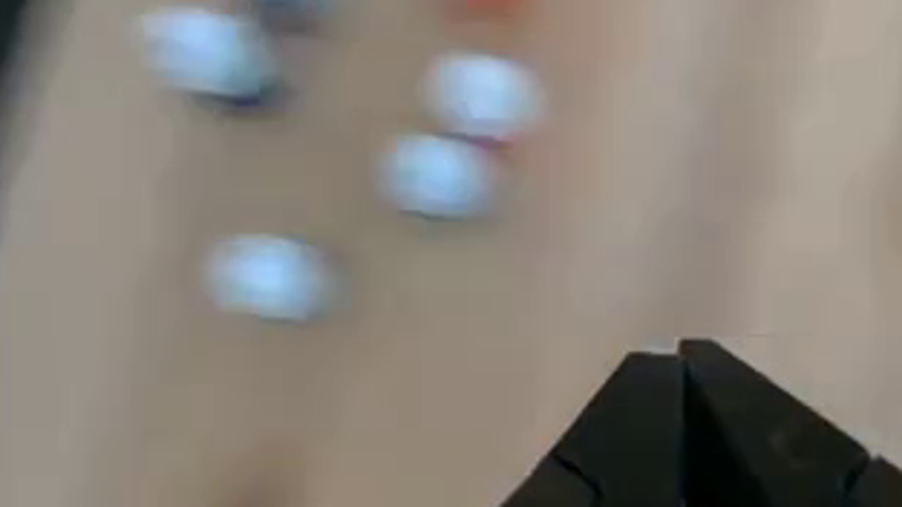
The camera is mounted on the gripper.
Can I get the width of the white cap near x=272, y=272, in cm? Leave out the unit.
1.9
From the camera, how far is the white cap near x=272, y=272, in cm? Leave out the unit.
21.3
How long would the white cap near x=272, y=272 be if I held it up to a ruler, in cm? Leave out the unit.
3.0
